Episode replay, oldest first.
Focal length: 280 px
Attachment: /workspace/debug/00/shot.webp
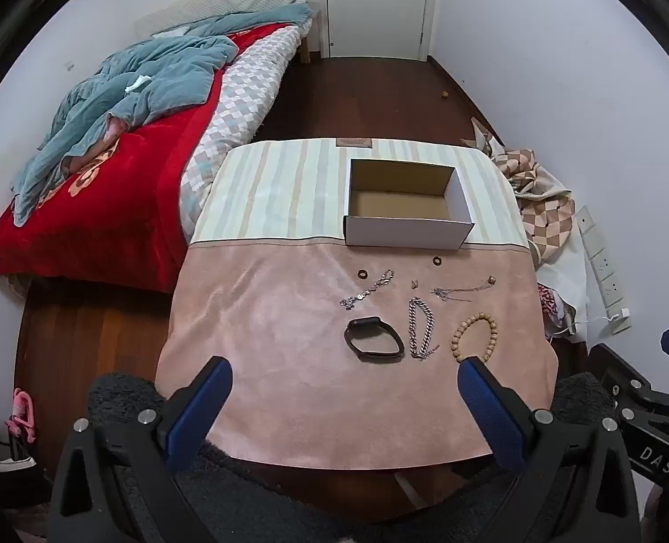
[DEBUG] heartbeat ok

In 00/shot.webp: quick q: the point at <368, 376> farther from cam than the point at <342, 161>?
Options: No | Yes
No

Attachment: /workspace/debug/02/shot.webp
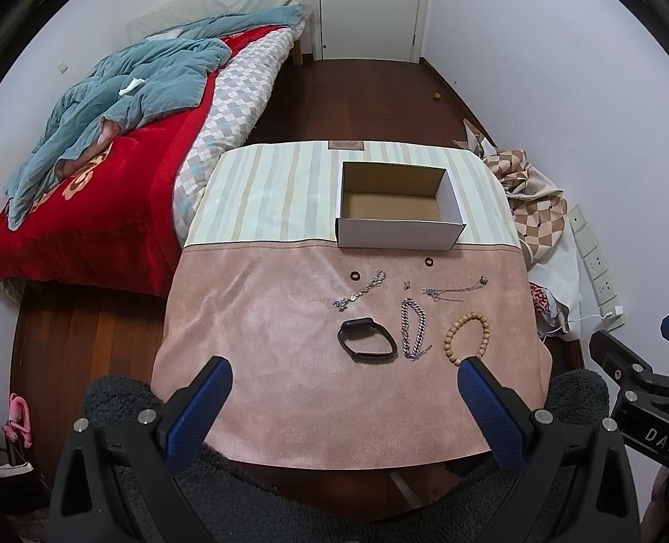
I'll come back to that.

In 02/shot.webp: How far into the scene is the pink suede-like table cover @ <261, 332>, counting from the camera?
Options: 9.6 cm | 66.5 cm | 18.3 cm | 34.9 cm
34.9 cm

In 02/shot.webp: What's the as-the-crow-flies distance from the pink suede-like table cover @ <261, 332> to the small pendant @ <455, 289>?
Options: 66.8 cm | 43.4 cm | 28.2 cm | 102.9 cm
28.2 cm

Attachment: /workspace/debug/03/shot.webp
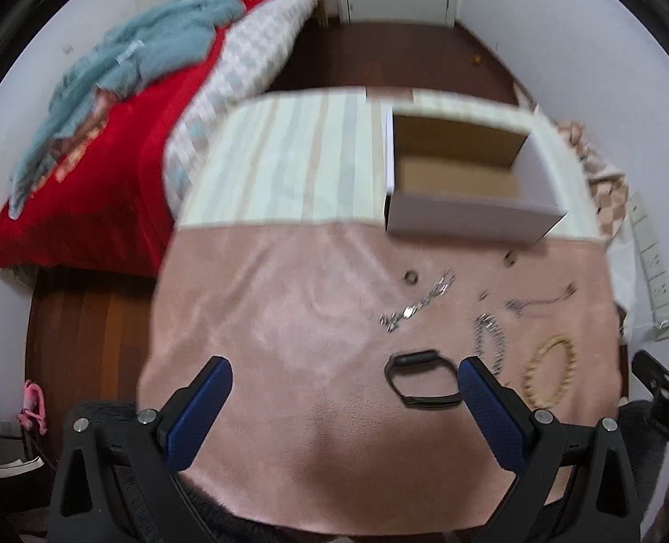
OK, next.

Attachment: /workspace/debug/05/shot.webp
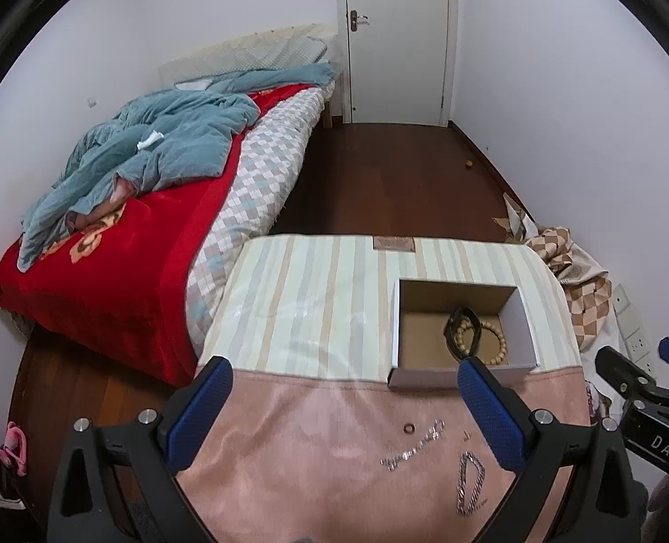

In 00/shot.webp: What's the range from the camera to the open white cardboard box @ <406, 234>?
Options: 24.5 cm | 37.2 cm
37.2 cm

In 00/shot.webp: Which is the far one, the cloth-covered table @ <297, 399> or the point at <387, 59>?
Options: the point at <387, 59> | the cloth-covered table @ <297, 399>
the point at <387, 59>

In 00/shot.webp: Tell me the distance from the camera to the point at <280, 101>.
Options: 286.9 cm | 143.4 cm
143.4 cm

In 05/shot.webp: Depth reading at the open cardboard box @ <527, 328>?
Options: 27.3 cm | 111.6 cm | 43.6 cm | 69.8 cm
27.3 cm

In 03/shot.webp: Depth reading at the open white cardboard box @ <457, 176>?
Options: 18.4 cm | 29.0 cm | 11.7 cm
29.0 cm

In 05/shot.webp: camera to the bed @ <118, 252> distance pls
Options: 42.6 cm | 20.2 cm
42.6 cm

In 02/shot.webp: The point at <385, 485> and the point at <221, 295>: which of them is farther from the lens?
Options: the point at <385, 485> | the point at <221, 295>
the point at <385, 485>

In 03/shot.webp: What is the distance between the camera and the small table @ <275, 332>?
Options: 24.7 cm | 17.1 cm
24.7 cm

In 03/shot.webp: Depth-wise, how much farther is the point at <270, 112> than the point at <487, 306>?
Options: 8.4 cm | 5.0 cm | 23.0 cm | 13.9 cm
13.9 cm

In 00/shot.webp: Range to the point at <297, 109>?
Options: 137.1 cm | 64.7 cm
137.1 cm

